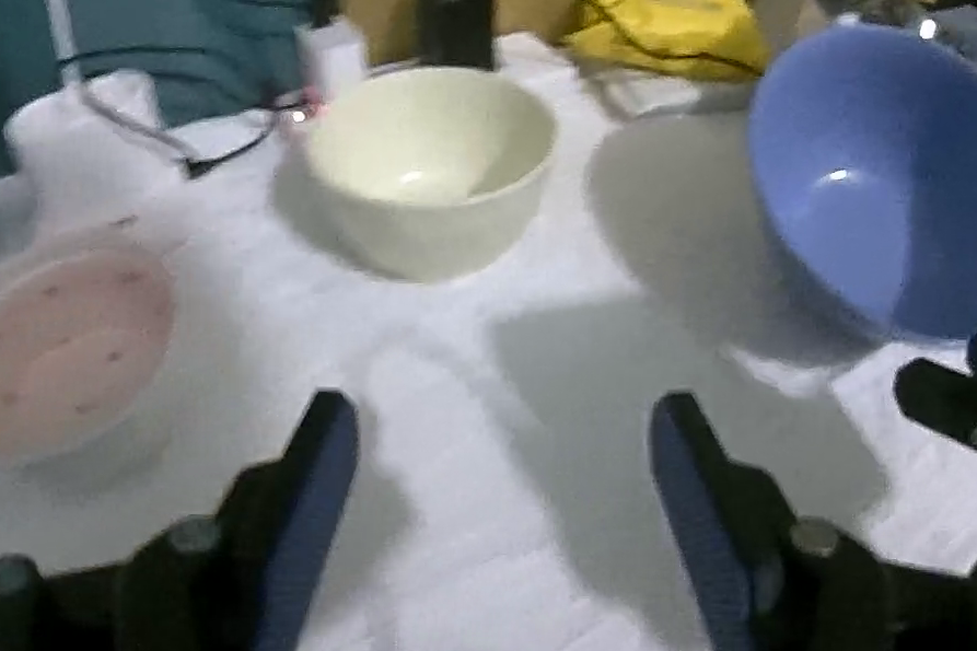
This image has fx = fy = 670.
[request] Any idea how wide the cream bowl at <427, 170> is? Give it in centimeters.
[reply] The cream bowl at <427, 170>: about 11.1 centimetres.
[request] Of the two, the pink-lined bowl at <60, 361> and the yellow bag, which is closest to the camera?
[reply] That would be the pink-lined bowl.
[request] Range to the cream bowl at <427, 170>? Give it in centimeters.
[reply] It's roughly 37.0 centimetres from the lens.
